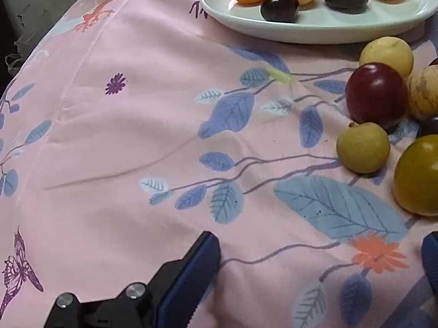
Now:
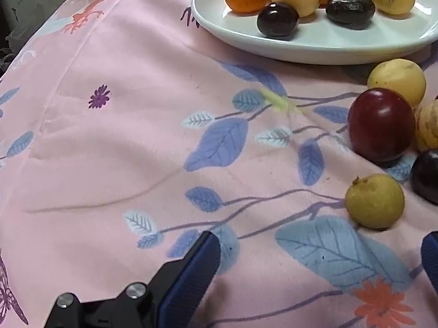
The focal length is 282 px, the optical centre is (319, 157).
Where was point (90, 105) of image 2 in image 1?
[107, 91]
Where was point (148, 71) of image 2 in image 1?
[161, 59]
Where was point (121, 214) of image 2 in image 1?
[137, 180]
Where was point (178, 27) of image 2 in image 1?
[187, 19]
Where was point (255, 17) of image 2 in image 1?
[258, 6]
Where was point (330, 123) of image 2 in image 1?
[329, 94]
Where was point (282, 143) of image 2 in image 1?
[285, 111]
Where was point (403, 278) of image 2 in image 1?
[398, 229]
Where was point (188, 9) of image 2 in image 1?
[196, 2]
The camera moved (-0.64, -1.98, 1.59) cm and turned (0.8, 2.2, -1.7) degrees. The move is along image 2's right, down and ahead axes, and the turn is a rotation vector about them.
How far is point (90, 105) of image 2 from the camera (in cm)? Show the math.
Same point in image 1: (107, 91)
Lens distortion: too large to triangulate
Depth by eye ≈ 18.1 cm
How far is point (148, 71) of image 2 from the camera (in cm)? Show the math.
Same point in image 1: (161, 59)
Lens distortion: too large to triangulate
Depth by eye ≈ 20.5 cm
